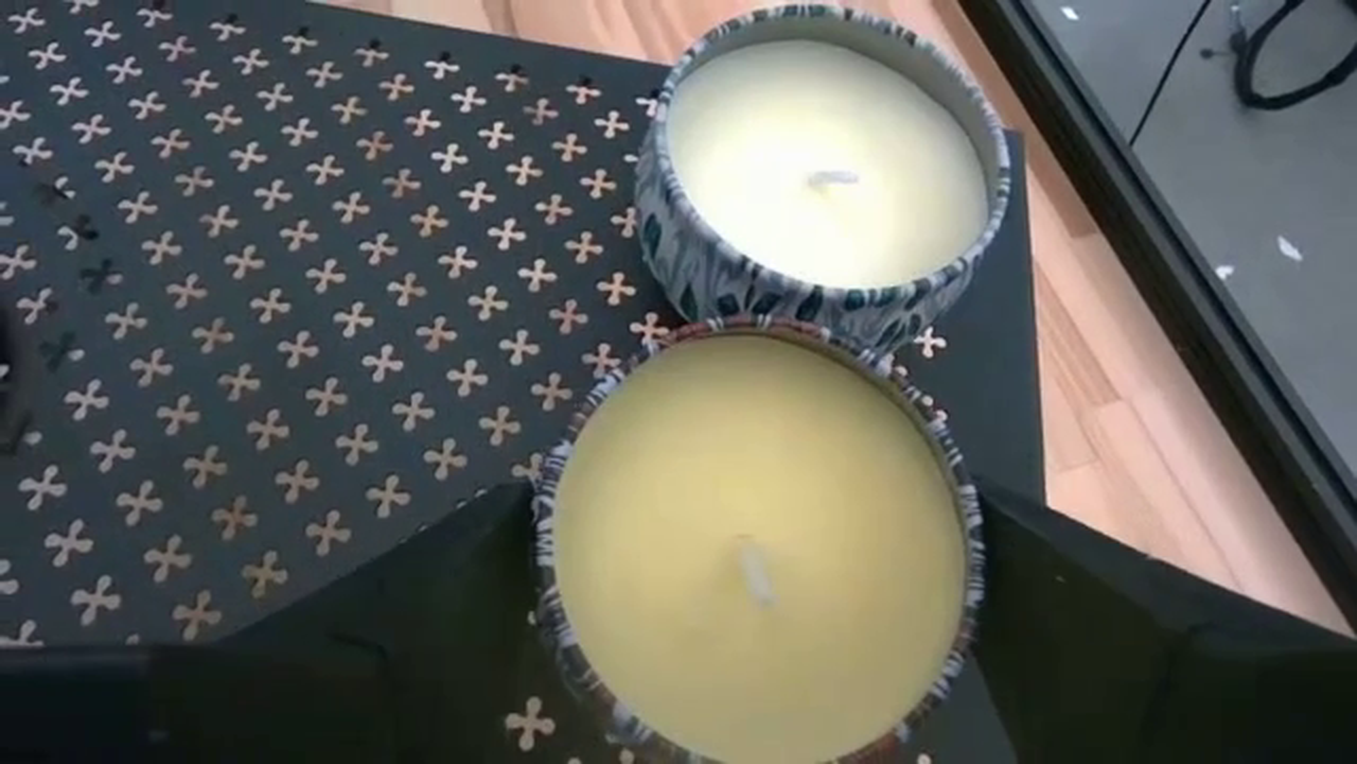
how wide would u say the round cream candle at (x=827, y=162) is
Give it in cm.

5.4

How far into the scene is the round cream candle at (x=827, y=162), counting from the camera in cm?

11.2

How far from the camera would you say the cream-wax patterned bowl candle at (x=760, y=559) is in cm?

8.8

How distant is the cream-wax patterned bowl candle at (x=760, y=559) from the round cream candle at (x=827, y=162) in cm?

6.5

